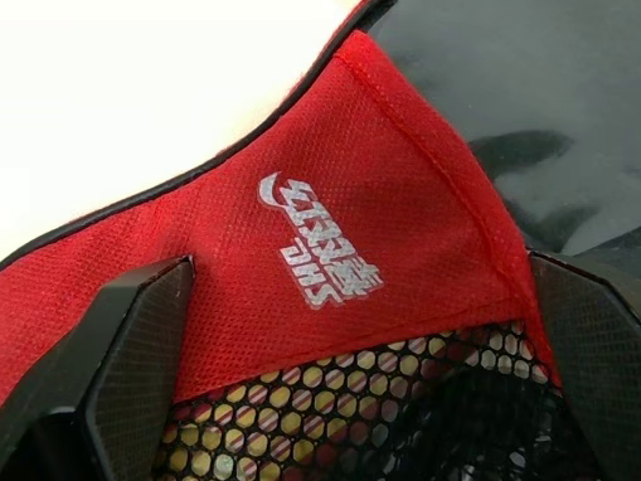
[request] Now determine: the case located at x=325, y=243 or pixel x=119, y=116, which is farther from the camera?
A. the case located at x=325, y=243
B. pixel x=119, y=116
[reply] B
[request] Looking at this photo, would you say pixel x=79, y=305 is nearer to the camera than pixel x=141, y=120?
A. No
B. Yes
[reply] B
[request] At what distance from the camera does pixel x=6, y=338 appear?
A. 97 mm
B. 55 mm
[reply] A
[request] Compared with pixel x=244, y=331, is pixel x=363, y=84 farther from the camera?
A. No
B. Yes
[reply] B
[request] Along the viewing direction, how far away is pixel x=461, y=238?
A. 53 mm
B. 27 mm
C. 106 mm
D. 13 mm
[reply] C
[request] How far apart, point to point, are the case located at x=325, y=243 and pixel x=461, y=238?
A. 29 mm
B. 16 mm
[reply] A
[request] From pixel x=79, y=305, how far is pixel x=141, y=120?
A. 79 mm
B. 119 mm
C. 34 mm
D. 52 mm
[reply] D
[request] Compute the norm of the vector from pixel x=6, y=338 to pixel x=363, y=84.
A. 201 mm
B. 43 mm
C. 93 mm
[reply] C
